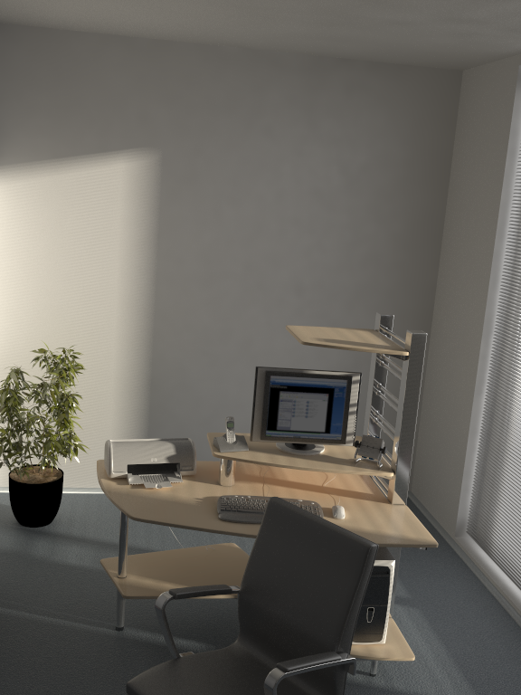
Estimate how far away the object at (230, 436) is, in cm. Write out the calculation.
Edge pixels: (231, 416), (231, 452)
Real size ≈ 17.6 cm
Size in pixels = 452 − 416 = 36 px
Focal length ≈ 800 px
Distance from the camera = focal length × real size ÷ size in pixels = 800 × 17.6 ÷ 36 = 391.1 cm
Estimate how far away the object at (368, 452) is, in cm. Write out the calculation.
Edge pixels: (379, 437), (379, 468)
Real size ≈ 14.7 cm
Size in pixels = 468 − 437 = 31 px
Distance from the camera = focal length × real size ÷ size in pixels = 800 × 14.7 ÷ 31 = 379.4 cm
